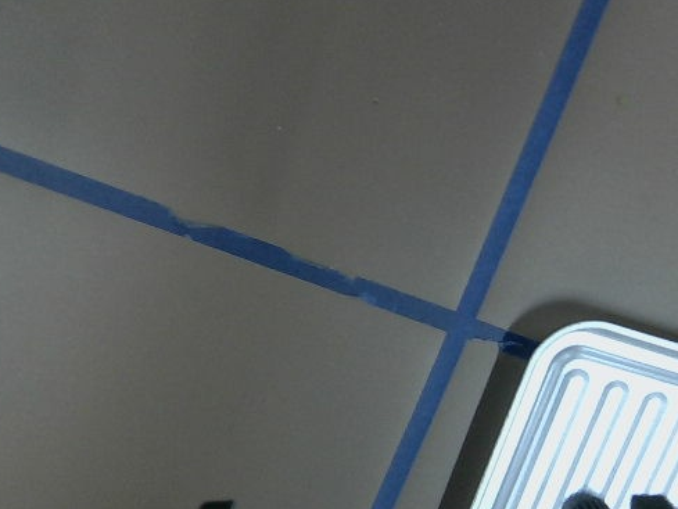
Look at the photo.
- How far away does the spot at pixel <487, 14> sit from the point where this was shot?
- approximately 25.8 cm
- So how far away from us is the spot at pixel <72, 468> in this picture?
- approximately 29.4 cm
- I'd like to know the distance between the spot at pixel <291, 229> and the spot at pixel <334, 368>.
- approximately 6.4 cm
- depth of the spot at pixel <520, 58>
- approximately 26.1 cm
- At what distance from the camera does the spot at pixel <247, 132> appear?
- approximately 26.6 cm
